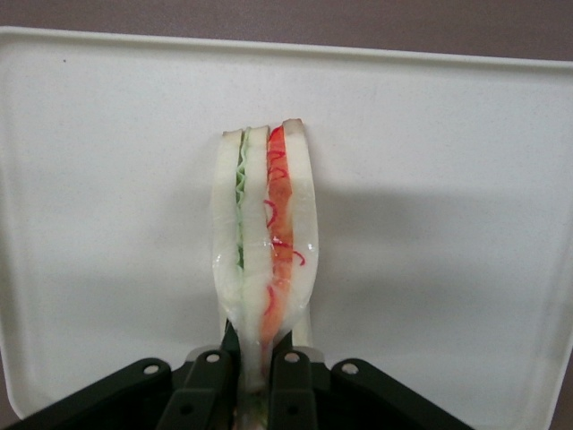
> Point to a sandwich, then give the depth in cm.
(266, 260), 14.5 centimeters
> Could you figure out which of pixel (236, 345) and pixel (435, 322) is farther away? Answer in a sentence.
Pixel (435, 322), it's more distant.
